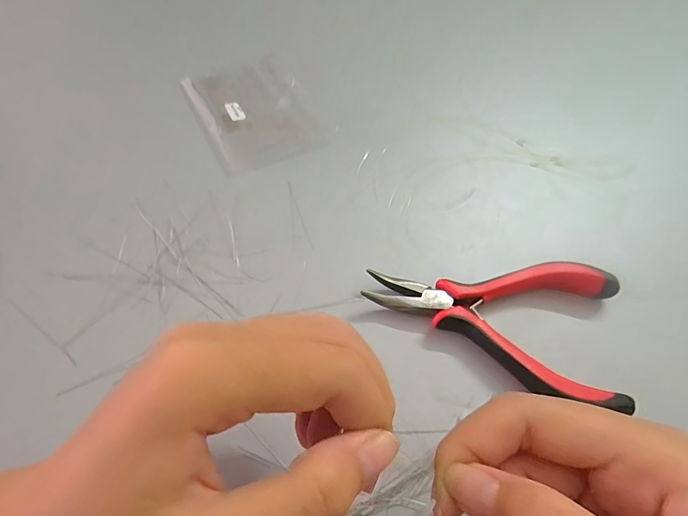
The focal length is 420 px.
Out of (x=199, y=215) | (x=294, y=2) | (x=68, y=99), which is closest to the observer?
(x=199, y=215)

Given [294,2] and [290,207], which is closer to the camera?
[290,207]

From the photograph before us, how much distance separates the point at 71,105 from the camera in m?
0.450

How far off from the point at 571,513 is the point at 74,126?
54.3 cm

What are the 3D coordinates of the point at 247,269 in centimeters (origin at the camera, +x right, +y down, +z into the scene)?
(-5.3, 0.6, 22.5)

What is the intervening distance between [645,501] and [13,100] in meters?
0.551

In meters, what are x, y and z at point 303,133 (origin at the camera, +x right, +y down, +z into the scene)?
(-0.028, -0.083, 0.281)

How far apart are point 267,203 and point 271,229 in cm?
2.0

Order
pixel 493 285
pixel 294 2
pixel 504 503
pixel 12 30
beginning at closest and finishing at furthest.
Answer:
pixel 504 503
pixel 493 285
pixel 12 30
pixel 294 2

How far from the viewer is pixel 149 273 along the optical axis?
21.9 centimetres

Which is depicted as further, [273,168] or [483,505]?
[273,168]

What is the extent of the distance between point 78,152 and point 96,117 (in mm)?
47

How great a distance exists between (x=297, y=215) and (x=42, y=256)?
0.402m

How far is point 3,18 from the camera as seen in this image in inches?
14.11

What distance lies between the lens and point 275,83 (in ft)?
1.988

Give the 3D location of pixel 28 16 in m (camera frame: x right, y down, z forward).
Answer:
(-0.292, -0.223, 0.369)

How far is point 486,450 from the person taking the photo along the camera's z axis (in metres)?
0.129

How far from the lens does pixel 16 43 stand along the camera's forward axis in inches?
14.62

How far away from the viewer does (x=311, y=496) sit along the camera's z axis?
0.100 meters

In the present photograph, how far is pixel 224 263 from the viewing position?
226 mm

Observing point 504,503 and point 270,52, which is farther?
point 270,52

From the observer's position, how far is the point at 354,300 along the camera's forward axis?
218 mm

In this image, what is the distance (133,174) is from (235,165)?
13.96 inches
